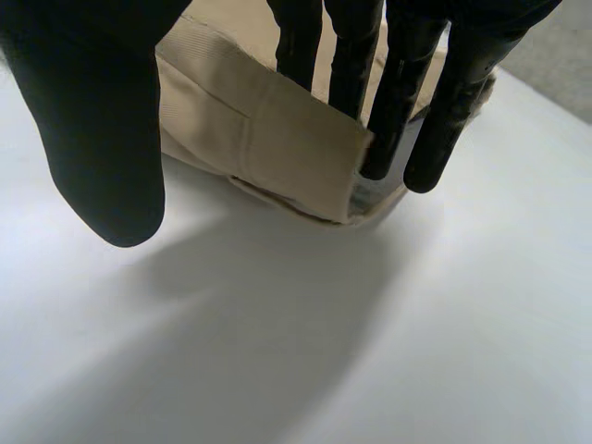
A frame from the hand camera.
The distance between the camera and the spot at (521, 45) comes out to 55.8 cm.
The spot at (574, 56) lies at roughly 52.4 cm from the camera.
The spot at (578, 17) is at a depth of 50.6 cm.
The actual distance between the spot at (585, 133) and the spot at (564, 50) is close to 13.0 cm.
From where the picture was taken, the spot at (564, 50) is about 52.8 cm away.
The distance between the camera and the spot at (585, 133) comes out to 50.4 cm.
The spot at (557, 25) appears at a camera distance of 52.3 cm.
